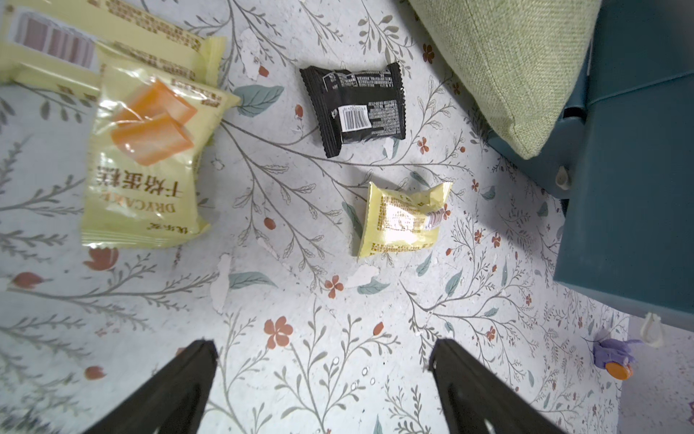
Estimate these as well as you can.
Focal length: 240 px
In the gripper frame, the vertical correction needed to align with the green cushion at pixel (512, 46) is 0.108 metres up.
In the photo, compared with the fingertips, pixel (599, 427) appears lower.
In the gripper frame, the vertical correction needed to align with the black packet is 0.078 metres up.
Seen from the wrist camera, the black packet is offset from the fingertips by 0.018 metres right.
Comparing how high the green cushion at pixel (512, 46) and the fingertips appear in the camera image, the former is higher.
